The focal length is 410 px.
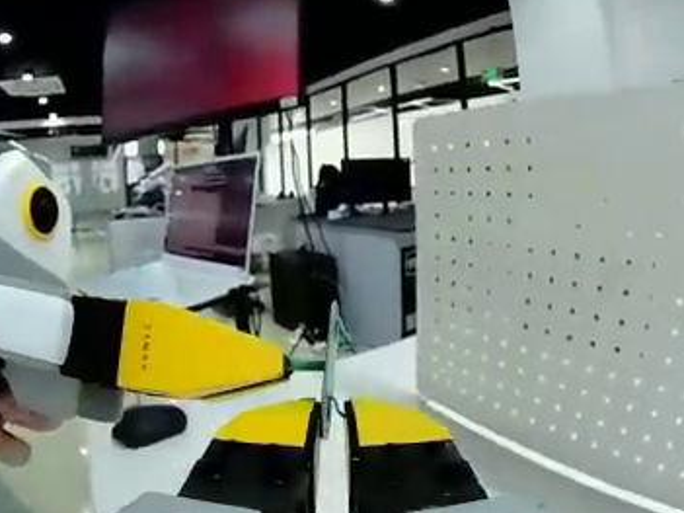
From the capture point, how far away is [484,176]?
40.2 cm

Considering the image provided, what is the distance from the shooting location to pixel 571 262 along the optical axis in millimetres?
330

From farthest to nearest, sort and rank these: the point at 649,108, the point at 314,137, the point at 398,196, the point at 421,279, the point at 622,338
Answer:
the point at 314,137 > the point at 398,196 > the point at 421,279 > the point at 622,338 > the point at 649,108

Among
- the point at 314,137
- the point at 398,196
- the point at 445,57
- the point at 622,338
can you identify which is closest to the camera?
the point at 622,338

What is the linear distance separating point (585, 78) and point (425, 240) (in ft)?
7.818

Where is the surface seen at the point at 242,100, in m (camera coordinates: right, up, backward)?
(-0.166, 0.257, -0.636)

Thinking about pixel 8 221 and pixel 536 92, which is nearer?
pixel 8 221

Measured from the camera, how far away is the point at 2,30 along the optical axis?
108.12 inches

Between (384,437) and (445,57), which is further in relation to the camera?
(445,57)

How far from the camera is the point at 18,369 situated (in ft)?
0.337

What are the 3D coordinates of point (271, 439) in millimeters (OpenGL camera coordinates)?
(-15, -42, -86)

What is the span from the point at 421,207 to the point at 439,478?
17.25 inches

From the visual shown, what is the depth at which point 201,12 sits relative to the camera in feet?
2.115

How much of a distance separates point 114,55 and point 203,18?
324mm

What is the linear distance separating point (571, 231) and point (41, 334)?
37.2cm

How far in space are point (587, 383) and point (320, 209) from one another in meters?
2.797

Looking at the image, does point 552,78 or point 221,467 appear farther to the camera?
point 552,78

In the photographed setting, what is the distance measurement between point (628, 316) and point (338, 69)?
5498 mm

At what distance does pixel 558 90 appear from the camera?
2.262 m

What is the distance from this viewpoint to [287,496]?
0.215ft

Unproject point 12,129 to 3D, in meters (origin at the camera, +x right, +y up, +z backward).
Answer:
(-5.007, 1.749, -4.545)

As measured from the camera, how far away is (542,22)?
2220 millimetres

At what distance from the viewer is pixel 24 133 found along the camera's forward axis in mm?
4690
